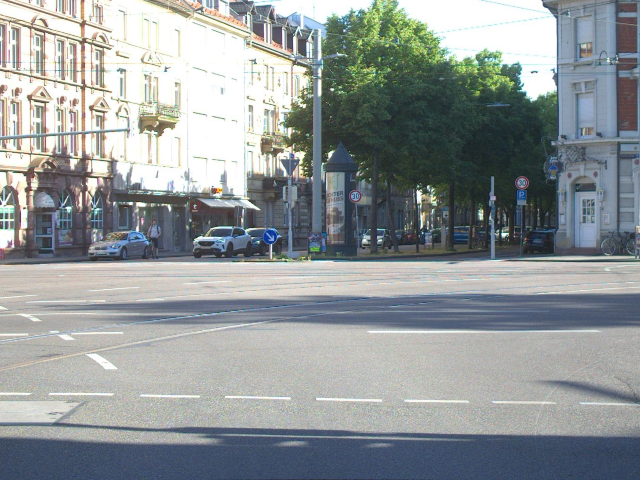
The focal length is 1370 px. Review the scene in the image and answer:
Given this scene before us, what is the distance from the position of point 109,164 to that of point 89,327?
57862mm

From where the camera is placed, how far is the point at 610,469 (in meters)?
8.29

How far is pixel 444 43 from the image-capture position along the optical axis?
6951 cm

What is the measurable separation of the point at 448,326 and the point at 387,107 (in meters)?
48.7

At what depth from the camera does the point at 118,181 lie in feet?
248

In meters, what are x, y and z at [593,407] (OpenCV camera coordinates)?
(2.16, 1.31, 10.83)

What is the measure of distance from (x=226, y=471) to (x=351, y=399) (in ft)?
10.3

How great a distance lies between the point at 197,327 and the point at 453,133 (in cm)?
5303

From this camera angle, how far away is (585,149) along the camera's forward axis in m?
59.2

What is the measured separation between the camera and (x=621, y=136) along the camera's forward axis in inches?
2261

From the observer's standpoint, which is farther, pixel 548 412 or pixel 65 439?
pixel 548 412

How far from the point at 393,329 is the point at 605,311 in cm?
459

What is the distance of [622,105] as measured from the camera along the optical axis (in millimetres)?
57599

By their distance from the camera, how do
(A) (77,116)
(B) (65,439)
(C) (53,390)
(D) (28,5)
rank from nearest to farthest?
(B) (65,439), (C) (53,390), (D) (28,5), (A) (77,116)

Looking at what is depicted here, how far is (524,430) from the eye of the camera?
961 cm

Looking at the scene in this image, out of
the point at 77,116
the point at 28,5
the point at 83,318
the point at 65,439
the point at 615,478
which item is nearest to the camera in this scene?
the point at 615,478

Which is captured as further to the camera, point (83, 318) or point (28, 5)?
point (28, 5)

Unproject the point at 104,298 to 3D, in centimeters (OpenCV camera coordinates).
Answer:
(-374, 101, 2373)

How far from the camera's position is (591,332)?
1726 cm

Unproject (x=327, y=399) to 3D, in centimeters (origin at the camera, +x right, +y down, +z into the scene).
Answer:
(6, 128, 1115)

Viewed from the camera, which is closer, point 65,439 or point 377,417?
point 65,439

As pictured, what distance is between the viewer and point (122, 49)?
76.5 meters

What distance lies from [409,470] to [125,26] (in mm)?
70711
